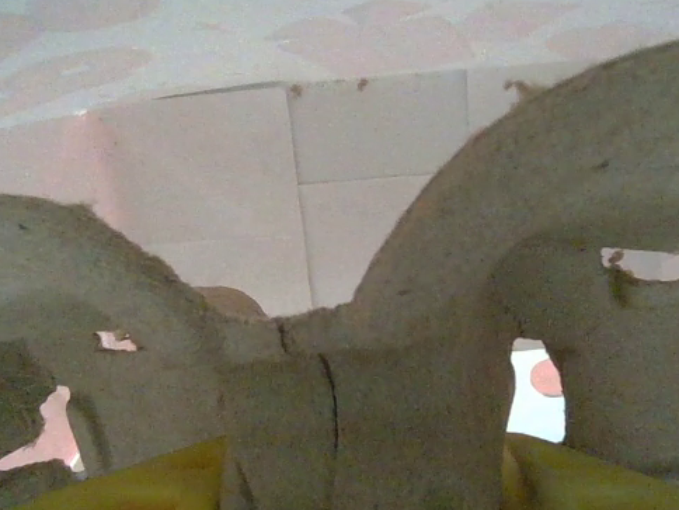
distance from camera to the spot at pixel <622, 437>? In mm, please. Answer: 82 mm
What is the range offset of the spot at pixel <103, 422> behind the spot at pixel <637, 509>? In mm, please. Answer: 32 mm
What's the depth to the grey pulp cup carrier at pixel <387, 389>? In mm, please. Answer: 65 mm
